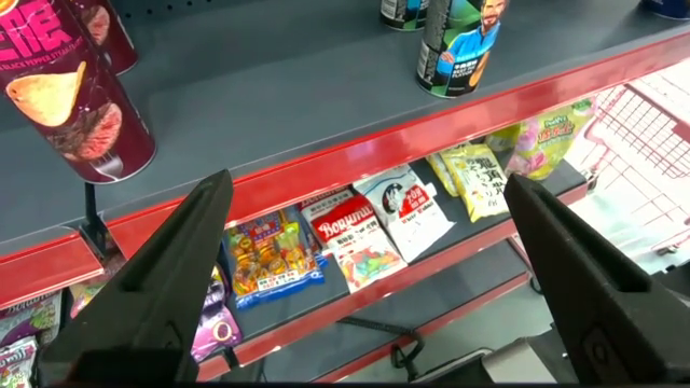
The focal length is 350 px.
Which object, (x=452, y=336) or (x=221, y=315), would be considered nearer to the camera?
(x=221, y=315)

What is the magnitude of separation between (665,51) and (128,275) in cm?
61.3

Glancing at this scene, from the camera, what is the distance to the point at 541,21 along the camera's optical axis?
0.456 metres

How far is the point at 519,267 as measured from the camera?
1.139 meters

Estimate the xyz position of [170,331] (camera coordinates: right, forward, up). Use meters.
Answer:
(-0.040, 0.081, -0.030)

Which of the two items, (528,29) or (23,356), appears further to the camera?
(23,356)

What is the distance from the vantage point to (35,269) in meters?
0.266

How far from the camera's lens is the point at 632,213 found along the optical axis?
127.5 cm

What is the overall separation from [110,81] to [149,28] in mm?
241

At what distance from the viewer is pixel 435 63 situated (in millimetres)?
337

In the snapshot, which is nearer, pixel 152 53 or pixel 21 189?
pixel 21 189

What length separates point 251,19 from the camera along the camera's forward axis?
44.9 cm

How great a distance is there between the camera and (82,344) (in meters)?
0.065

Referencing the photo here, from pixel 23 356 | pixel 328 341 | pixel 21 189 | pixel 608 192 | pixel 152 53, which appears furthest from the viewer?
pixel 608 192

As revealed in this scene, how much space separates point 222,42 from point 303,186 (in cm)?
22.8

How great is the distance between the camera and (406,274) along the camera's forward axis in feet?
2.308

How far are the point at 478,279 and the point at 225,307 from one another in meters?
0.794

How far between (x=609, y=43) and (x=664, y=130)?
41.4 centimetres

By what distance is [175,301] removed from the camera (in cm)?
8.3

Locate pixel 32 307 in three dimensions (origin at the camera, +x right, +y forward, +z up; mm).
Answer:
(-543, 614, -188)

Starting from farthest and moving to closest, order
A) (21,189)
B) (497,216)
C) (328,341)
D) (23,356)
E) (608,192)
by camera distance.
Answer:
1. (608,192)
2. (328,341)
3. (497,216)
4. (23,356)
5. (21,189)

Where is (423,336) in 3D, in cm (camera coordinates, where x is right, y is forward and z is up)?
(22.9, 104.6, -40.5)

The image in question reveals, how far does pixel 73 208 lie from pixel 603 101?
965mm
